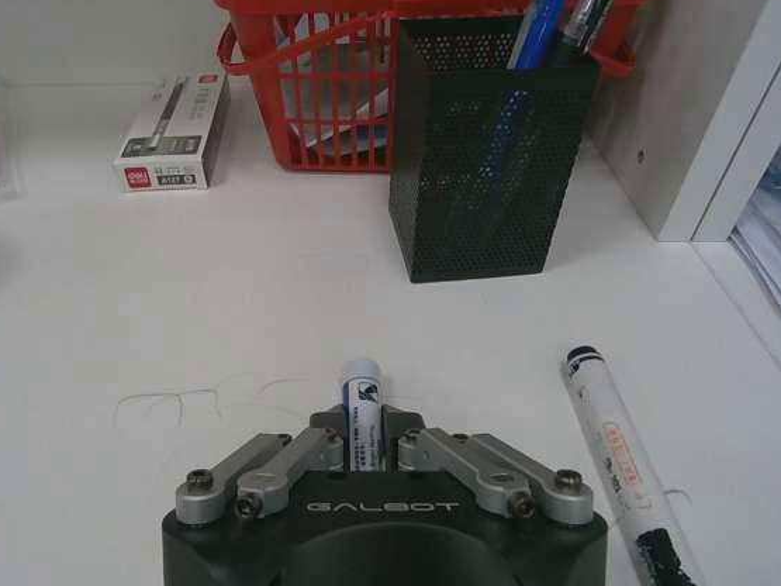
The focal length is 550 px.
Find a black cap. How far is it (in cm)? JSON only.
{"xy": [581, 352], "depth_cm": 23.3}
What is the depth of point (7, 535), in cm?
19.7
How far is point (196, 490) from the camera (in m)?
0.12
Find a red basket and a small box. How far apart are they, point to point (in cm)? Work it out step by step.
Red basket: pixel (453, 3), depth ~ 27.2 cm
Small box: pixel (172, 130), depth ~ 37.7 cm
Offset across the image ~ 17.4 cm
Depth offset = 37.7 - 27.2 = 10.5 cm
Straight-line distance = sqrt(offset across the image**2 + depth offset**2) = sqrt(17.4**2 + 10.5**2) = 20.3 cm
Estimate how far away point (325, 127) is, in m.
0.34
